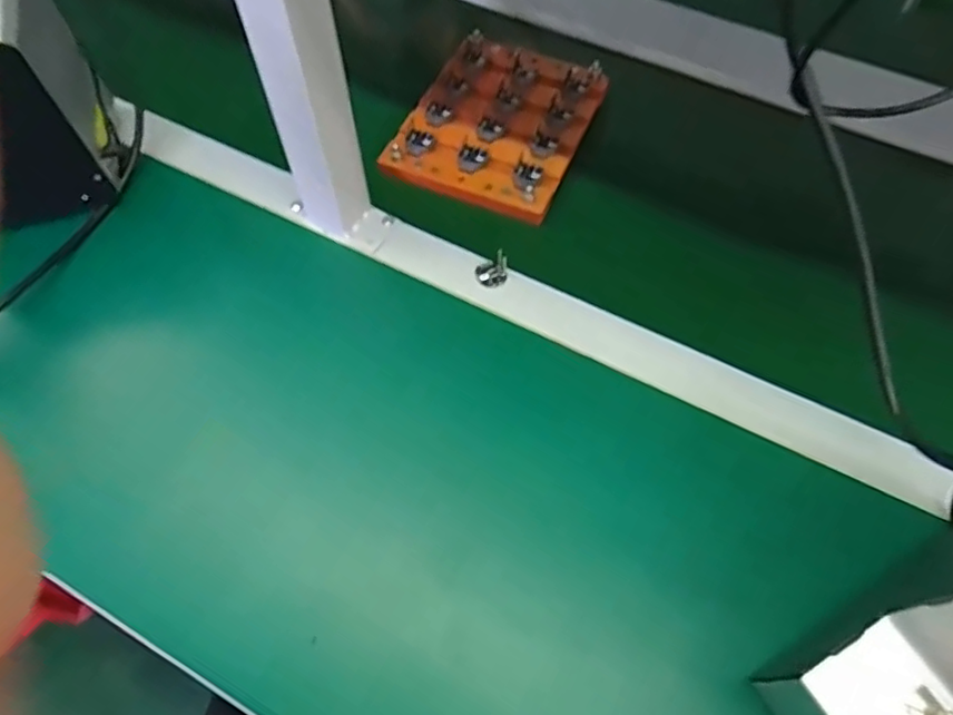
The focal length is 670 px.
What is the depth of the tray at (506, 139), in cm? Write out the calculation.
Opposite edges: (530, 49), (454, 198)
True size ~ 14.7 cm
Apparent size = sqrt((530 - 454)**2 + (198 - 49)**2) = 167 px
Distance = focal length * true size / apparent size = 670 * 14.7 / 167 = 59.0 cm
